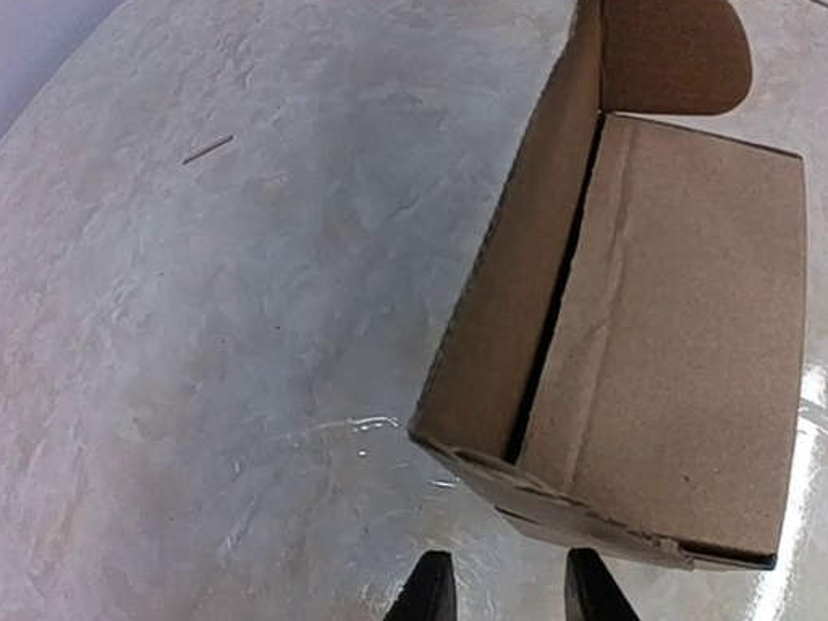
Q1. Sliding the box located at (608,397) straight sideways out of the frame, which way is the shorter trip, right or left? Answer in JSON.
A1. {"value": "right"}

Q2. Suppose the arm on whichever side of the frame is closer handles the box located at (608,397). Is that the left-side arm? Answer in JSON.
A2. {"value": "no"}

